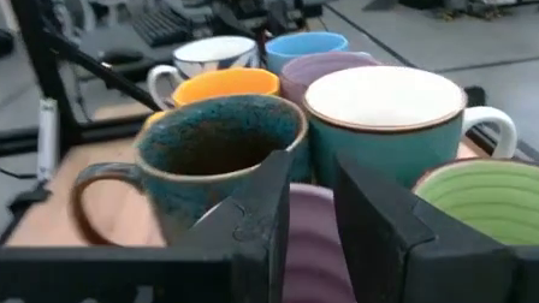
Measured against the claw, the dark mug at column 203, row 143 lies left.
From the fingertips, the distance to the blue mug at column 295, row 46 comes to thirty-five centimetres.
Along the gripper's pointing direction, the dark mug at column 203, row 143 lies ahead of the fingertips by fourteen centimetres.
